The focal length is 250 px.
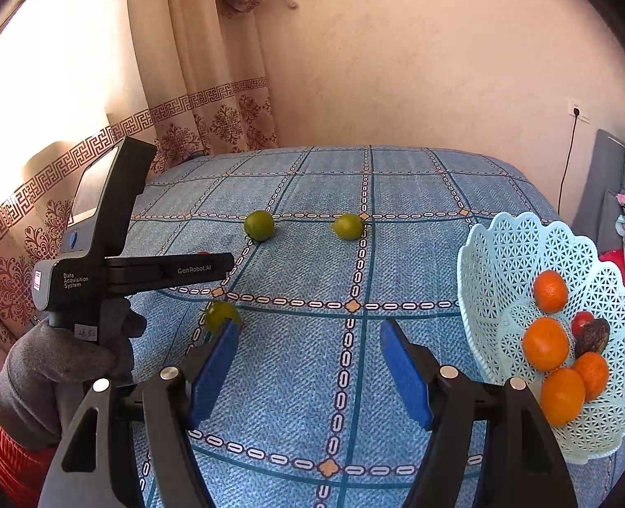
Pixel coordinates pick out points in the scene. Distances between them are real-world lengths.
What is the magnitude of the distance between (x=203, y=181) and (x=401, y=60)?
3.078 feet

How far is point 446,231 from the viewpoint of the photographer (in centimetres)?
25.4

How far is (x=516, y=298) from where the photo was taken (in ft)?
0.56

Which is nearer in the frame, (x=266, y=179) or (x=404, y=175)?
(x=404, y=175)

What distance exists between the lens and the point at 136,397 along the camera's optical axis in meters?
0.06

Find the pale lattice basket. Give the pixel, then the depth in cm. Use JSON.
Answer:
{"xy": [487, 276], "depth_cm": 17.2}

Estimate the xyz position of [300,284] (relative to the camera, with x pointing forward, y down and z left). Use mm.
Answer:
(233, 29, 11)

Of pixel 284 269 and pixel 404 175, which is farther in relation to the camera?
pixel 404 175

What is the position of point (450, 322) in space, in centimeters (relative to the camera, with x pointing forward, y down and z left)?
(17.8, 5.5, -11.2)

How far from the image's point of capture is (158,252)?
0.968ft

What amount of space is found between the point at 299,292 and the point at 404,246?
11.6 cm

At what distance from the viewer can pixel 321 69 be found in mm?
886

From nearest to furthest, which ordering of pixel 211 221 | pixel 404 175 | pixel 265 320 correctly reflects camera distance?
pixel 265 320
pixel 211 221
pixel 404 175

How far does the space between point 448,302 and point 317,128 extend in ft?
3.58

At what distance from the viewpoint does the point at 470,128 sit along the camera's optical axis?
0.86m

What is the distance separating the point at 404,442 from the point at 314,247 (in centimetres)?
20.4

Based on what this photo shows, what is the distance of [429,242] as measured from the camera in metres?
0.25

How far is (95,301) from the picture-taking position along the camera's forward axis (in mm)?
98
